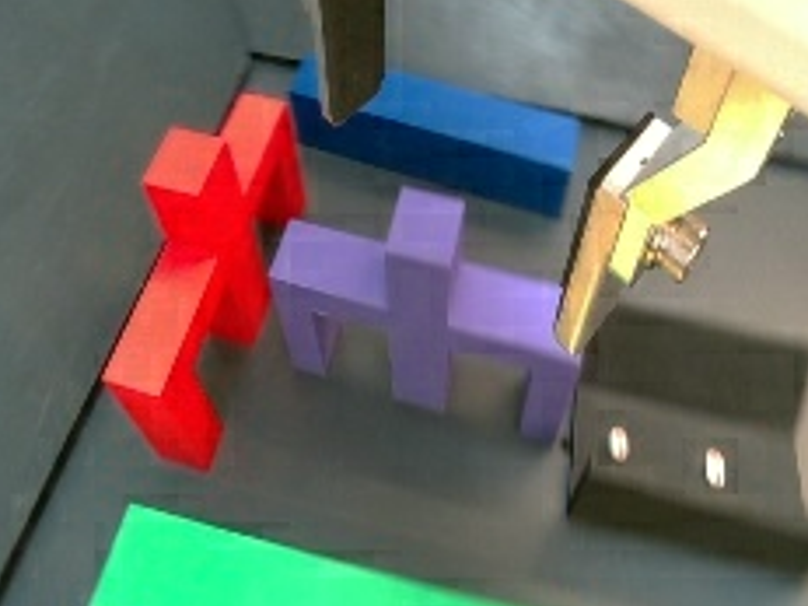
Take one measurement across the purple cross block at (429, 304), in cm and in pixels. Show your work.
Actual size ≈ 10.2 cm
Edge pixels: (401, 396), (460, 206)
Apparent size = √((460 − 401)² + (396 − 206)²) = 199 px
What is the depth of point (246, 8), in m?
0.45
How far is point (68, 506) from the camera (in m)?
0.29
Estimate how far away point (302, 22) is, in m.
0.44
